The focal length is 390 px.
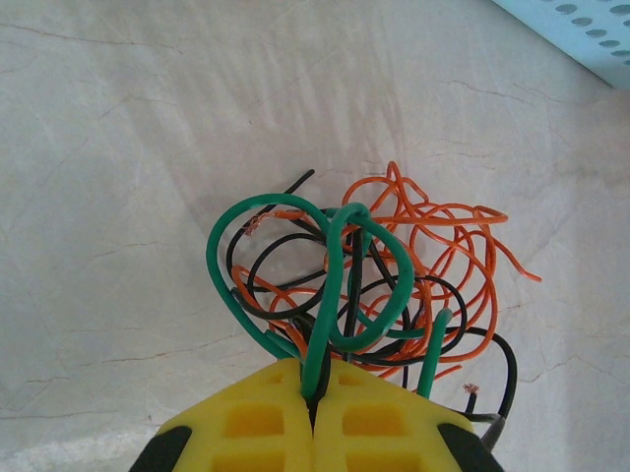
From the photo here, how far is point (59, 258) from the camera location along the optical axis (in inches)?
4.01

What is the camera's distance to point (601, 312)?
26.9cm

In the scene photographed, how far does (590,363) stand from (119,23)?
1.084 feet

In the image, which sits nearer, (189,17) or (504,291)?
(189,17)

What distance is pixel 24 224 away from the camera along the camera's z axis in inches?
3.84

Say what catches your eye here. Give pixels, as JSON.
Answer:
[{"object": "green wire", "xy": [325, 295]}]

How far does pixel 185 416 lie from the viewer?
0.067 meters

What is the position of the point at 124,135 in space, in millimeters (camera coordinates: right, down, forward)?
(-52, -29, 107)

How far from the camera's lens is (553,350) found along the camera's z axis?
9.42 inches

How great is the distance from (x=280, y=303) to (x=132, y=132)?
0.072 metres

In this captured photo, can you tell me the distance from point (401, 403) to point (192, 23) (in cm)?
11.6

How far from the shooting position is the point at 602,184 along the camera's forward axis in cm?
25.3

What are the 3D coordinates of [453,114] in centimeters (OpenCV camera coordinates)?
(6.5, -5.6, 17.4)

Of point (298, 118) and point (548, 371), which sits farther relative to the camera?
point (548, 371)

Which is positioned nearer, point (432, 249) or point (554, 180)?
point (432, 249)

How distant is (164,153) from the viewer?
11.3cm

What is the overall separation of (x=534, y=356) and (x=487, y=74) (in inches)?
6.42

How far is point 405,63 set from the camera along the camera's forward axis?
0.157 meters
